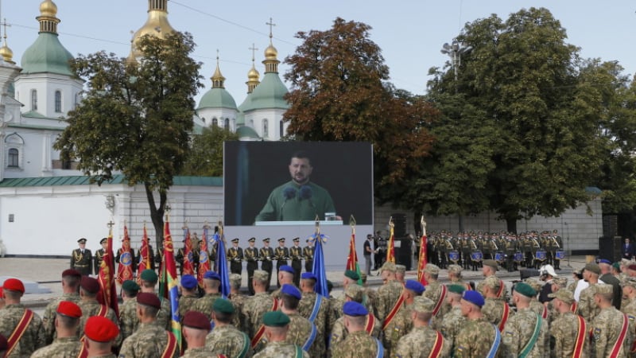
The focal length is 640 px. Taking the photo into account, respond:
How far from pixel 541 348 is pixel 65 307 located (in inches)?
173

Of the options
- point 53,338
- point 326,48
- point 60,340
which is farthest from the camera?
point 326,48

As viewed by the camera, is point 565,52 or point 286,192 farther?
point 565,52

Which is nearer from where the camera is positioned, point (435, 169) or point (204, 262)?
point (204, 262)

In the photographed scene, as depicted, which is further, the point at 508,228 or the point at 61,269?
the point at 508,228

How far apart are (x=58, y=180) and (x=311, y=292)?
28393mm

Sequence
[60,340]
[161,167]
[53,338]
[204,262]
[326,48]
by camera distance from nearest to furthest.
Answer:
[60,340]
[53,338]
[204,262]
[161,167]
[326,48]

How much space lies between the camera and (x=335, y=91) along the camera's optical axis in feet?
98.4

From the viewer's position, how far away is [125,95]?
2733 cm

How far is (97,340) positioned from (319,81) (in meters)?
27.2

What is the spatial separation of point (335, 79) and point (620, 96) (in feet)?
62.4

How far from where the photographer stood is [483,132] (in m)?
31.7

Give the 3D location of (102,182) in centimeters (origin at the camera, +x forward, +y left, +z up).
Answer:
(2889, 968, -16)

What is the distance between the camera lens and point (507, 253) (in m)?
25.9

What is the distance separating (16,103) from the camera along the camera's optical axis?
175 ft

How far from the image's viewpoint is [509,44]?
32.0 metres

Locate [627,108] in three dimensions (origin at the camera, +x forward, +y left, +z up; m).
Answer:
(38.97, -18.73, 4.25)

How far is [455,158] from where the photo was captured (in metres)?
31.1

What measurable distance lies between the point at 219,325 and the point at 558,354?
3633 mm

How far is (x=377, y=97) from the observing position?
98.0 ft

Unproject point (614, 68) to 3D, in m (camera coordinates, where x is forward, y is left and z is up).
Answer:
(40.22, -18.48, 6.92)

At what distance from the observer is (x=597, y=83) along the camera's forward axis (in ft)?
110

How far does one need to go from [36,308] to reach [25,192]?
62.4 feet
